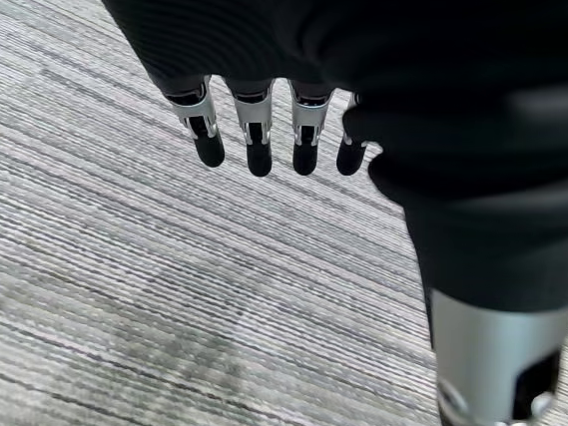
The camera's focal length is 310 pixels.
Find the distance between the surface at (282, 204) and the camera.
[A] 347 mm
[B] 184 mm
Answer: A
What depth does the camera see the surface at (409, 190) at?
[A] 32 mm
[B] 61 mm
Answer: B
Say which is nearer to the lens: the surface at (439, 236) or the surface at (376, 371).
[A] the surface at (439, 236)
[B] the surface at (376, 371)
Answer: A
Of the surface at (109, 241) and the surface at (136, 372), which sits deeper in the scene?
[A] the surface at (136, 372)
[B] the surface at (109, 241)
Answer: B
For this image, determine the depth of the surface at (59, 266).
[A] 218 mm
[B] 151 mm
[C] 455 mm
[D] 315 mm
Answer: A
